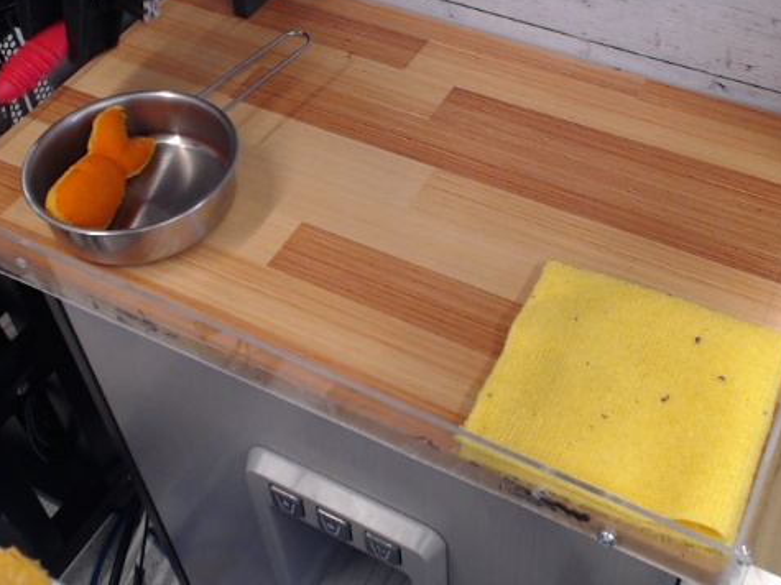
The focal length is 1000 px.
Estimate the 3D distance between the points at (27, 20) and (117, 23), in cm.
4.3
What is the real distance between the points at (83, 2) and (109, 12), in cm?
2.9
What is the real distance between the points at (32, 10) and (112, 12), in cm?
3.8
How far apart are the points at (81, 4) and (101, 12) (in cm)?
1.1
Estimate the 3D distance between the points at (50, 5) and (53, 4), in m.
0.002
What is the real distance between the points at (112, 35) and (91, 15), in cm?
3.3
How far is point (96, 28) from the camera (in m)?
0.486
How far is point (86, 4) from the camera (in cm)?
46.1
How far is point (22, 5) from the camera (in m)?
0.484
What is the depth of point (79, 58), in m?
0.484
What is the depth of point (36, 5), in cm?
48.7
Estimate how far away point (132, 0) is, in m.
0.457
